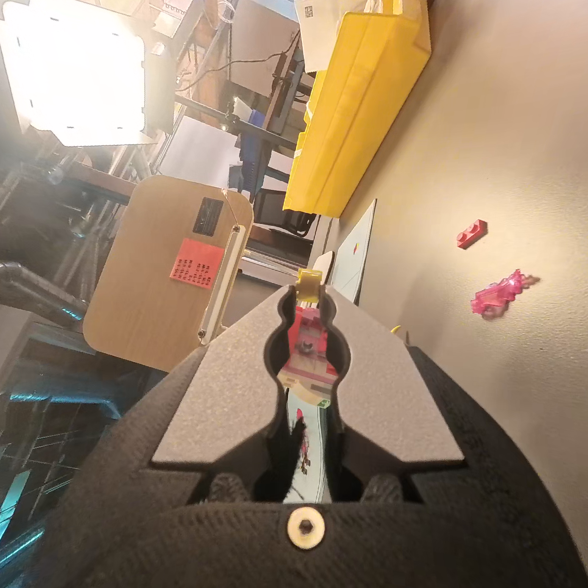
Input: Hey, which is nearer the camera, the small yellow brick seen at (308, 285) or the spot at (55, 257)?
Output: The small yellow brick seen at (308, 285).
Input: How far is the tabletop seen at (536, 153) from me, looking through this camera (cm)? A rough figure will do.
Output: 14 cm.
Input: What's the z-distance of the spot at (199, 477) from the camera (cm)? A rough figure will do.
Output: 6 cm.
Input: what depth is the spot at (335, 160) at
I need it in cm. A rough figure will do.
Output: 46 cm.
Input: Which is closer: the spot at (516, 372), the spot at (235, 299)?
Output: The spot at (516, 372).
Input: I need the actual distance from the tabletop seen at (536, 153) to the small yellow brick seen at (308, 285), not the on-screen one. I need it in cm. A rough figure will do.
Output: 12 cm.
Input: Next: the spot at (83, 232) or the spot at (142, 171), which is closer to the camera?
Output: The spot at (83, 232).
